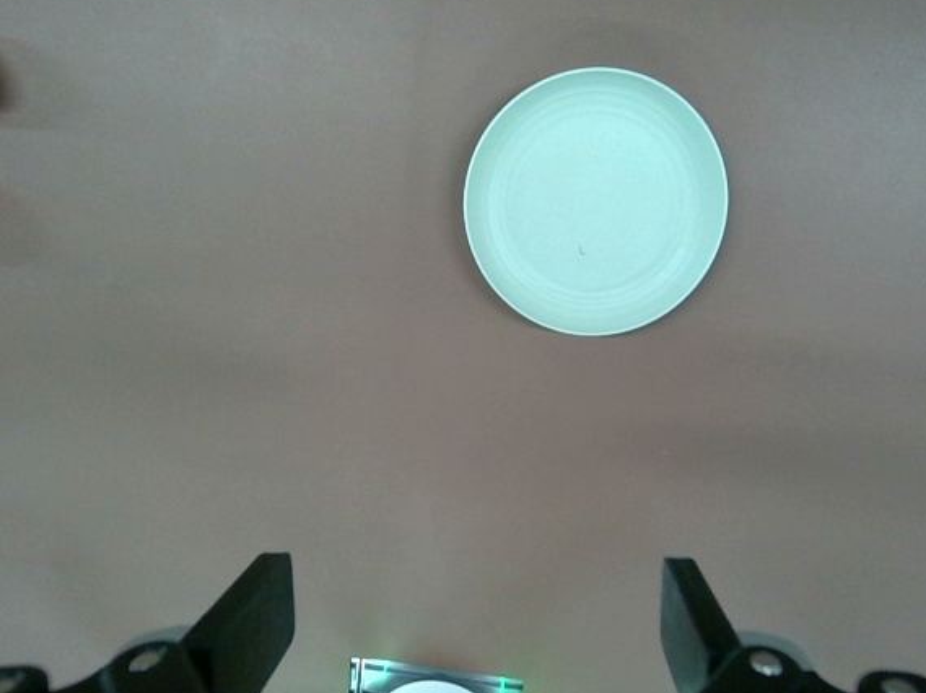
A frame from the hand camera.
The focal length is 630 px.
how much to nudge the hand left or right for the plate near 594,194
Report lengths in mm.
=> Right by 76 mm
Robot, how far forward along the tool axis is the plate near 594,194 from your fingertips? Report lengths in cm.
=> 41.0 cm
